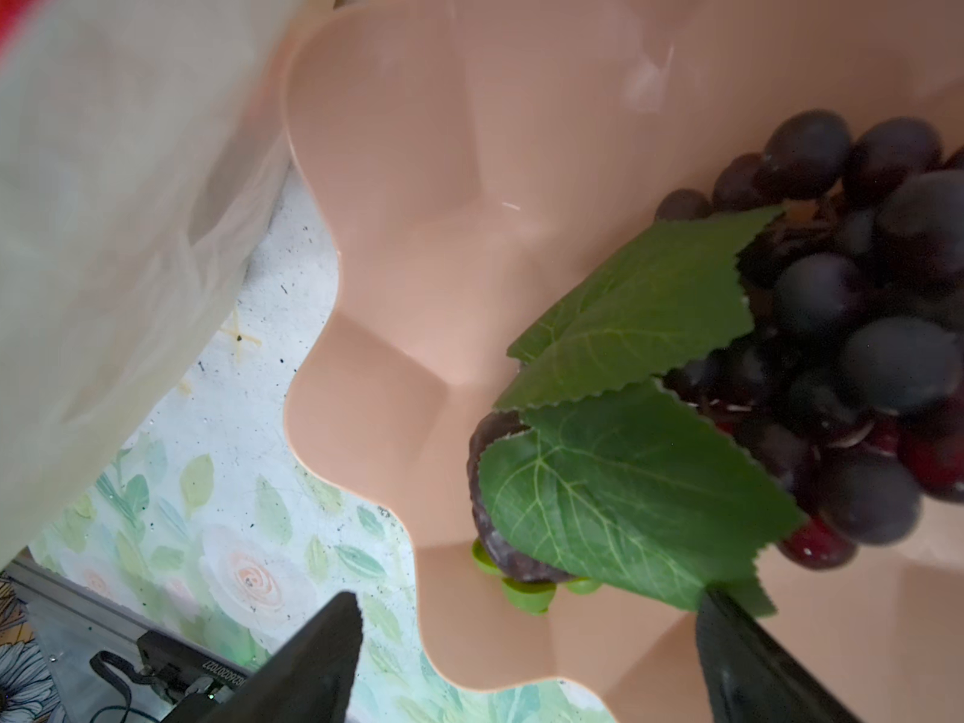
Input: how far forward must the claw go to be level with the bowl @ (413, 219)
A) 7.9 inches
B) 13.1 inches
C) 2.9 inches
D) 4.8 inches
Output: C
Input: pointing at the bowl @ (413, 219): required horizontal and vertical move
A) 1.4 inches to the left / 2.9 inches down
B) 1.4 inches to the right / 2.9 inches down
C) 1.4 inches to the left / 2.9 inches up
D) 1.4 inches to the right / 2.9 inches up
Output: C
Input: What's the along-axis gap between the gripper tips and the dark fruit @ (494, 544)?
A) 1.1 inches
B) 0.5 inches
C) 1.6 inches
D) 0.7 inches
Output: A
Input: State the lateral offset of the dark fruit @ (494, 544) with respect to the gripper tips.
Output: 0.4 inches to the left
